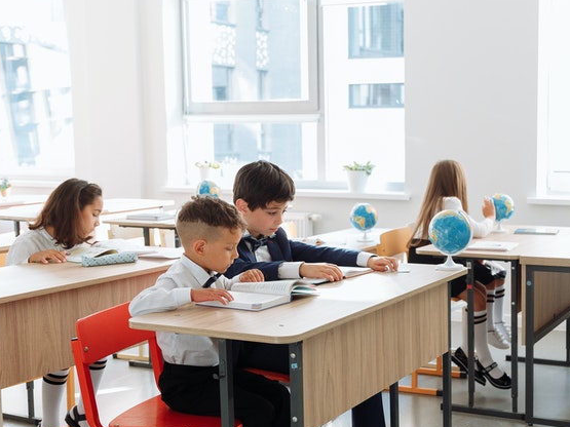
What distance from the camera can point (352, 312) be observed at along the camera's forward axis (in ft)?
7.26

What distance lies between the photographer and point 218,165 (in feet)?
20.2

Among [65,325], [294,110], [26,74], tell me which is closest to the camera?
[65,325]

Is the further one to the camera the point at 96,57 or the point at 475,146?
the point at 96,57

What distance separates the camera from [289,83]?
6.49 metres

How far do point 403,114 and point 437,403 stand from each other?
2645 mm

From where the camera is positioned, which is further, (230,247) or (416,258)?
(416,258)

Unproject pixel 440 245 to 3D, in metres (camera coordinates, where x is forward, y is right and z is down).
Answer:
(2.90, 0.54, 0.11)

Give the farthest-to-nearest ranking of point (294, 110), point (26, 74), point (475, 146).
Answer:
point (26, 74), point (294, 110), point (475, 146)

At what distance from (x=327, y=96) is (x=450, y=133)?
3.80 ft

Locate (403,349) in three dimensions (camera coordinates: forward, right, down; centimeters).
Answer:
(262, 37, 42)

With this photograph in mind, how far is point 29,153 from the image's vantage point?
7931 mm

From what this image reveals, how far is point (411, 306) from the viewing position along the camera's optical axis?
8.72 ft

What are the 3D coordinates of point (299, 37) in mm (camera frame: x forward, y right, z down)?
(6413, 119, -1304)

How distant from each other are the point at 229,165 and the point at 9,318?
163 inches

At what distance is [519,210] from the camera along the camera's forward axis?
17.4 feet

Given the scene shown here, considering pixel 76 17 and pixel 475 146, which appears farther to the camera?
pixel 76 17

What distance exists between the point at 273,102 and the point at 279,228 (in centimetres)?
380

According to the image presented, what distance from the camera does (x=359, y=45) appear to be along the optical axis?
616 cm

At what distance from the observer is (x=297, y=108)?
6441 mm

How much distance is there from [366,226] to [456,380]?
91cm

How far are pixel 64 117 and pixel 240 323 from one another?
19.4ft

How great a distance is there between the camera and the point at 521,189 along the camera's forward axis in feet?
17.3
